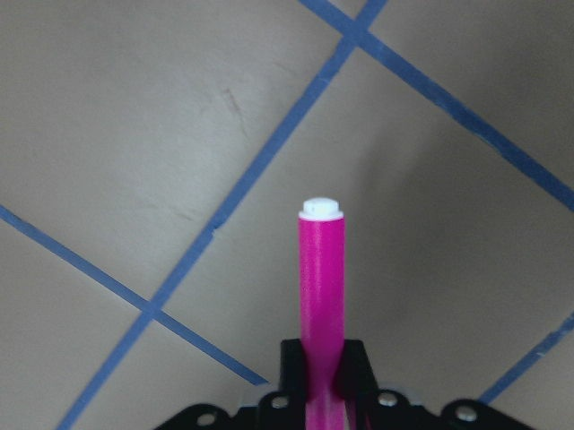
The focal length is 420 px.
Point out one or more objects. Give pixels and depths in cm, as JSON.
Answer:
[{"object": "pen", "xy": [323, 286], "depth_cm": 14.4}]

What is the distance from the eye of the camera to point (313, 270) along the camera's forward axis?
14.5cm

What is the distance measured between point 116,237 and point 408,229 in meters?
0.206

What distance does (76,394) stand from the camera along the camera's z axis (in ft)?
1.127

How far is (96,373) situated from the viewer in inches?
13.22

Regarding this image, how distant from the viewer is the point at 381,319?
30.2 cm

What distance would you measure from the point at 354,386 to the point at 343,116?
0.595ft

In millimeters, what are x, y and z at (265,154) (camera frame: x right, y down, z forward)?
(-16, -41, 274)

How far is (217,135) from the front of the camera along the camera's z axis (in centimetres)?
27.3

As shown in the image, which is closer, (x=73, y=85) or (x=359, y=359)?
(x=359, y=359)

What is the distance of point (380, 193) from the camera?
0.275 m

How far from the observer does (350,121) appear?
0.264 meters

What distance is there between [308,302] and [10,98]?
25.7 cm

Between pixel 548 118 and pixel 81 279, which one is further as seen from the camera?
pixel 81 279

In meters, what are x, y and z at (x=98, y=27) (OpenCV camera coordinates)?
(-0.119, -0.118, 0.259)

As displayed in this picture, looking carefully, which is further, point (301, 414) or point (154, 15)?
point (154, 15)

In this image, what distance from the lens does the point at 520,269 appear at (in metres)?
0.282

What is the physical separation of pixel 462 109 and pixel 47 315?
335 mm
